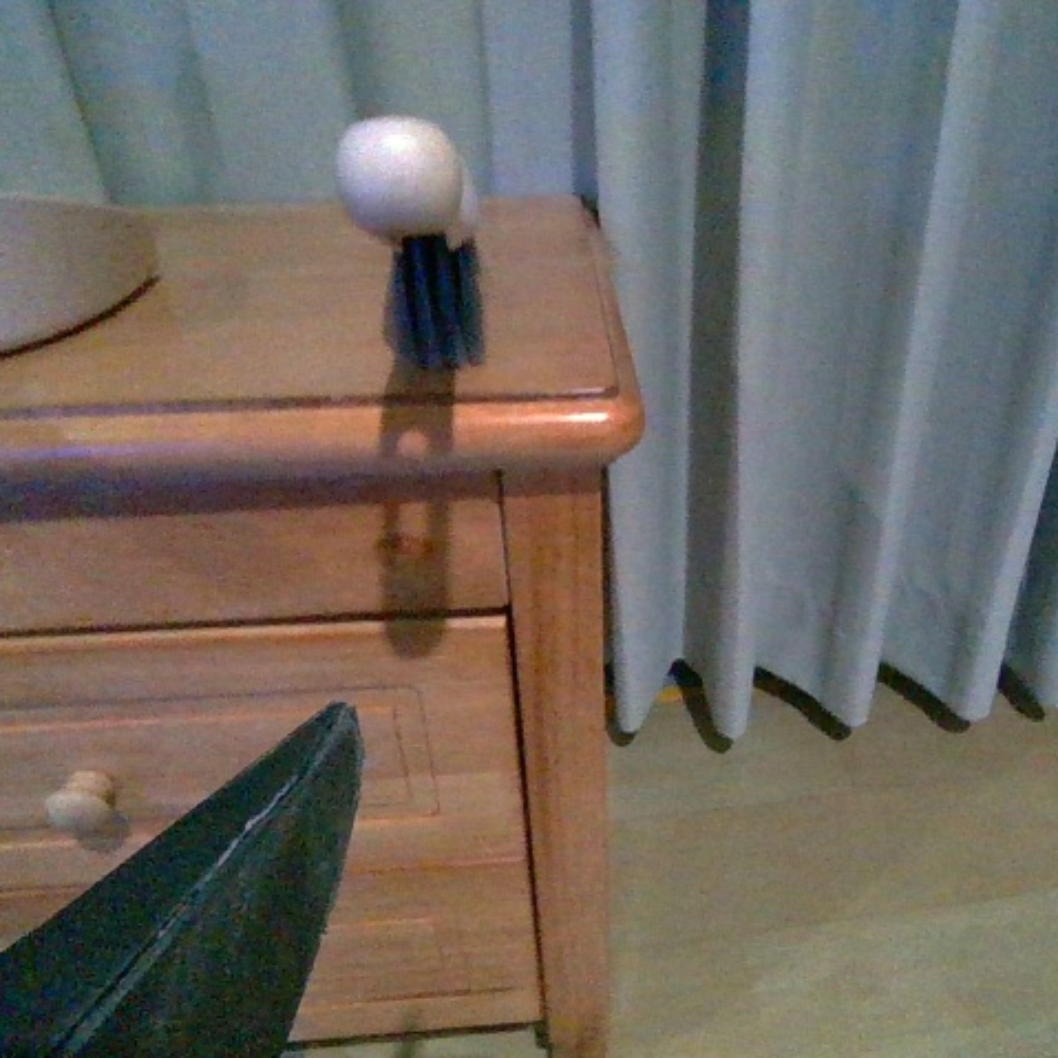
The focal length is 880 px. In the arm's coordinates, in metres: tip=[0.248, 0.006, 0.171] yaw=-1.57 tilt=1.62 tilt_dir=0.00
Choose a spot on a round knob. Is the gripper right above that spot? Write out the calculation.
Round knob: pixel (82, 800)
Where the gripper would land: below the image
Error right in the image ≈ -0.265 m
Error up in the image ≈ 0.214 m
Image right, in the arm's axes = (cos(yaw), sin(yaw)) = (cos(-1.57), sin(-1.57)) = (0.001, -1.000)
Image up, in the arm's axes = (-sin(yaw), cos(yaw)) = (1.000, 0.001)
Move = error right · image right + error up · image up = -0.265 · (0.001, -1.000) + 0.214 · (1.000, 0.001) = (0.214, 0.265) m
Goal = tip + move = (0.248, 0.006) + (0.214, 0.265) = (0.462, 0.271) m
Distance to move = √(0.214² + 0.265²) = 0.341 m
Lined up (within 0.02 m)? 0.341 ≥ 0.02, so no
